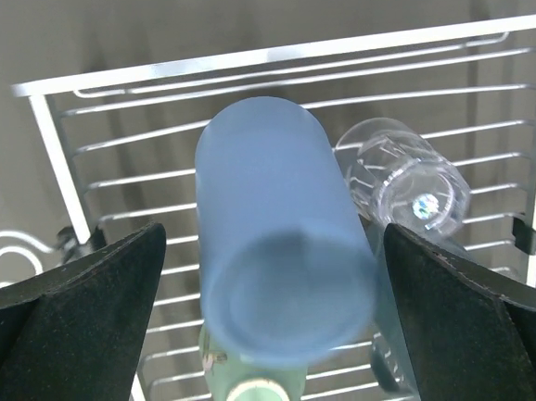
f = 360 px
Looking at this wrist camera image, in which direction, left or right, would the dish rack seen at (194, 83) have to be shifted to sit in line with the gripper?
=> right
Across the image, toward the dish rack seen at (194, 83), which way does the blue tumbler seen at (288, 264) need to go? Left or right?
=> left
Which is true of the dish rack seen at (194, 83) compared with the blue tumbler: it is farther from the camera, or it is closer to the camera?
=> farther
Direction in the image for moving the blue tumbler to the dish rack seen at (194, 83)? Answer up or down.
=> up
